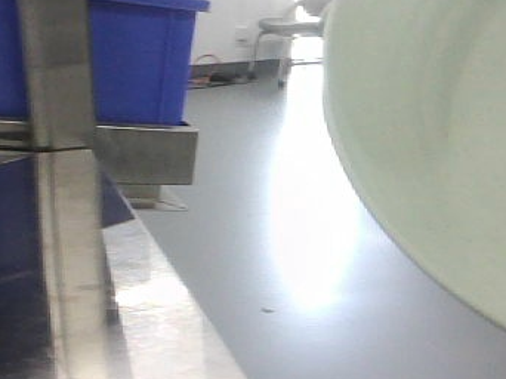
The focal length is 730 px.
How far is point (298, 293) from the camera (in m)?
2.183
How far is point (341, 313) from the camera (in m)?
2.020
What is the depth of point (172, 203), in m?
0.921
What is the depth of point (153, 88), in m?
0.865
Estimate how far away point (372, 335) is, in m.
1.935
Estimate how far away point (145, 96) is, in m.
0.866
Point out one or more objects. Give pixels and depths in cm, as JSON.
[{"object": "pale green plate", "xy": [486, 74], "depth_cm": 24.1}]
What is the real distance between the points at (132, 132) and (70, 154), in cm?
10.6
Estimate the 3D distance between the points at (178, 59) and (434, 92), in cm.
65.8
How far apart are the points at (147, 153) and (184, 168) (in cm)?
5.0
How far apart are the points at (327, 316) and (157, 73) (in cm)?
129.3
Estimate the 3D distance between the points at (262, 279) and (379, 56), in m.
2.099
